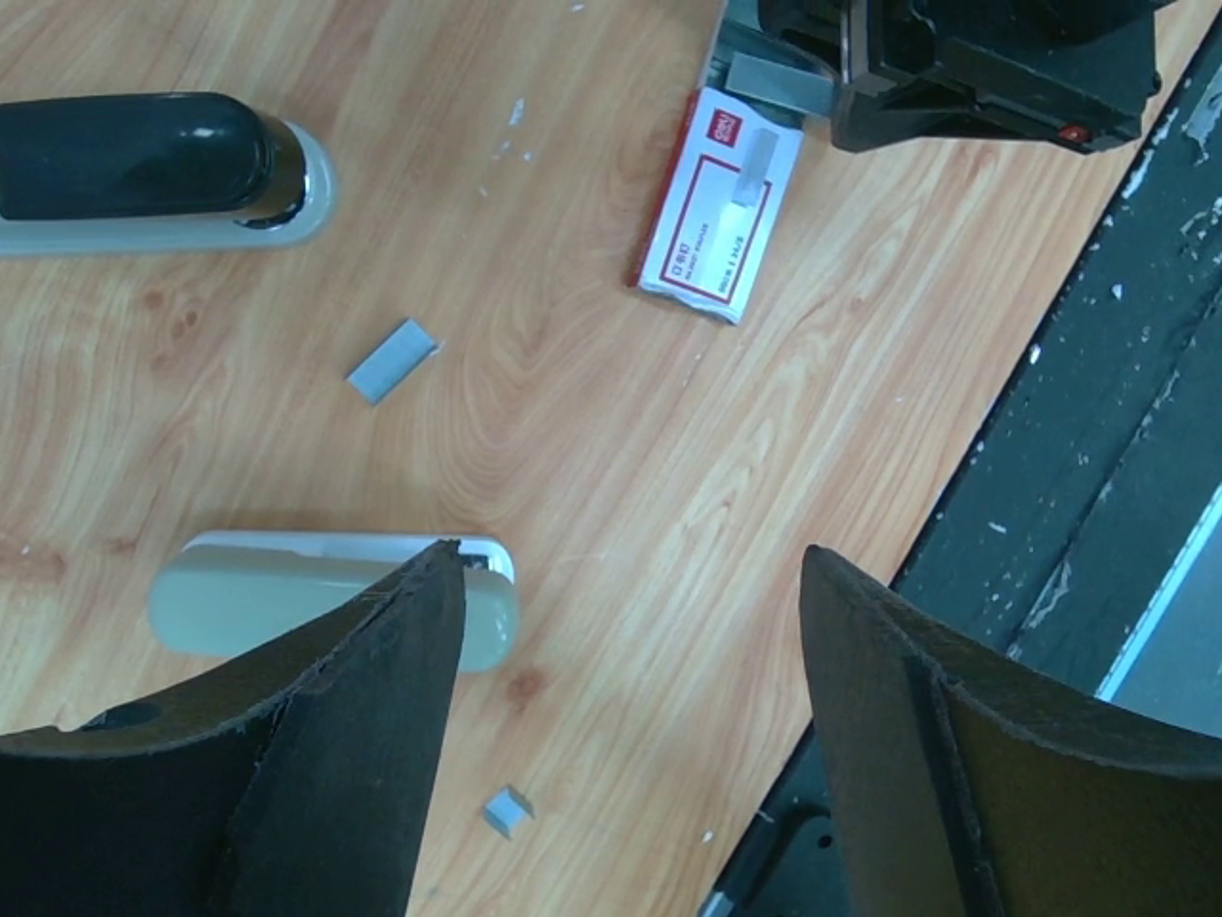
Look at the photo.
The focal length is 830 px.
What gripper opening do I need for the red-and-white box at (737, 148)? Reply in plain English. 0.039 meters, roughly.
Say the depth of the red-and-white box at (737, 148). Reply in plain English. The depth is 0.269 meters.
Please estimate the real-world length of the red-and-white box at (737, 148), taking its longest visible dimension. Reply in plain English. Somewhere around 0.067 meters.
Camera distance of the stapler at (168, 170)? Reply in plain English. I'd say 0.190 meters.
